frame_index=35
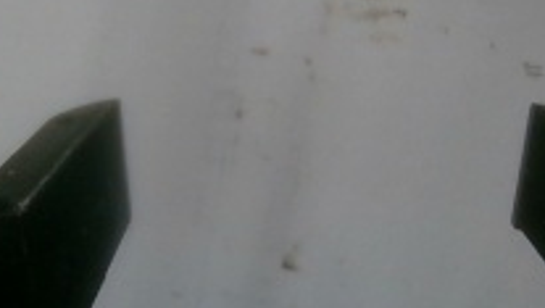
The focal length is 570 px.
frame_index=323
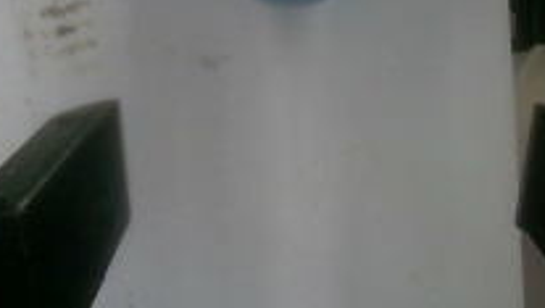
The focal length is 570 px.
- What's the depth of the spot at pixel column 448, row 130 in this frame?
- 31.1 centimeters.
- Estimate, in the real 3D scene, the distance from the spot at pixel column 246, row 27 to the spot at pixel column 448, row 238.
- I'd say 16.1 centimeters.
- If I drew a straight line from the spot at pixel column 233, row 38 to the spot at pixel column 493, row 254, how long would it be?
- approx 18.7 centimeters
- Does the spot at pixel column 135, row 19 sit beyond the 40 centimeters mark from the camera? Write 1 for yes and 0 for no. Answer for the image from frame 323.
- 0
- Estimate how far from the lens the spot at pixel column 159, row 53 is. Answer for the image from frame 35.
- 27.9 centimeters or so.
